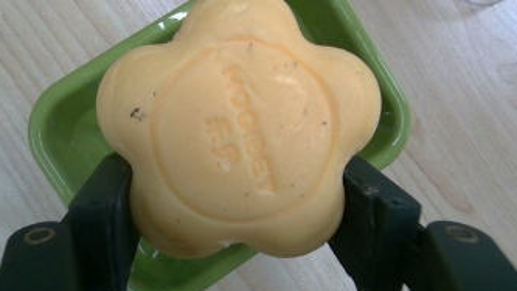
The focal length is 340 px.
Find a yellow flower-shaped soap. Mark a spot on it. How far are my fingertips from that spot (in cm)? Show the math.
Where the fingertips would meet: at (237, 181), depth ≈ 11.2 cm
Yellow flower-shaped soap: at (239, 119), depth ≈ 6.6 cm
Ahead = object depth - fingertip depth = 6.6 - 11.2 = -4.6 cm
Right of the fingertips ≈ -0.3 cm
Down from the fingertips ≈ -1.5 cm
Total distance = √(ahead² + right² + down²) = √((-4.6)² + (-0.3)² + (-1.5)²) = 4.8 cm
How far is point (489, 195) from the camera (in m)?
0.167
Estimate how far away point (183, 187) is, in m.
0.069
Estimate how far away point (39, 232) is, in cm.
6.7
